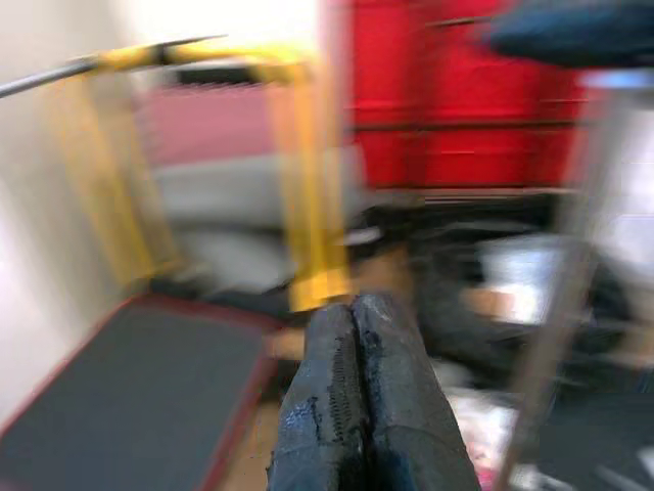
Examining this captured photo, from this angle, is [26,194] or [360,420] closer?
[360,420]

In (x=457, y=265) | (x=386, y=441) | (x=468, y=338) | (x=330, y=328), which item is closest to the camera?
(x=386, y=441)

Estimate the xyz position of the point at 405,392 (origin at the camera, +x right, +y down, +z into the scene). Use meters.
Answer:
(0.011, 0.023, 0.065)

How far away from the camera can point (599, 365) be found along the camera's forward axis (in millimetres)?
963

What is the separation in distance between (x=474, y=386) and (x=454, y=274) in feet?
0.810

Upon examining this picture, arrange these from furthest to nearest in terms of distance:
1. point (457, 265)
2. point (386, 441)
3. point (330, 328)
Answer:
point (457, 265)
point (330, 328)
point (386, 441)

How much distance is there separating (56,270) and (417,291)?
2.845 ft

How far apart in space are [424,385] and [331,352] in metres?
0.018

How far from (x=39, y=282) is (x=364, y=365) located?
1022 millimetres

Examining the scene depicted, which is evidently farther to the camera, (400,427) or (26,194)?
(26,194)

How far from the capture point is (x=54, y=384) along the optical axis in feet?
1.764

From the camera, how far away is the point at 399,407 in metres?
0.063

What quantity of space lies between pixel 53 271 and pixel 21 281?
172mm

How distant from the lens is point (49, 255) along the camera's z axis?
0.982 meters

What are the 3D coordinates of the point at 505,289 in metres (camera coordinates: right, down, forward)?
(0.411, 0.112, 0.985)

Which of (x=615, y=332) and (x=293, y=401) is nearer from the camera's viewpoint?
(x=293, y=401)

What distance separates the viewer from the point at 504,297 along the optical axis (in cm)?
97.5

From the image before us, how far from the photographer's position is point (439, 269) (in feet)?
2.984

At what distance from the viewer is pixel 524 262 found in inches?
38.99

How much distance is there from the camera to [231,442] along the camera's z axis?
1.474 ft

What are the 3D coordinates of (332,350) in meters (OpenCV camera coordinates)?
(0.000, 0.020, 0.076)

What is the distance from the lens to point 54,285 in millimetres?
991
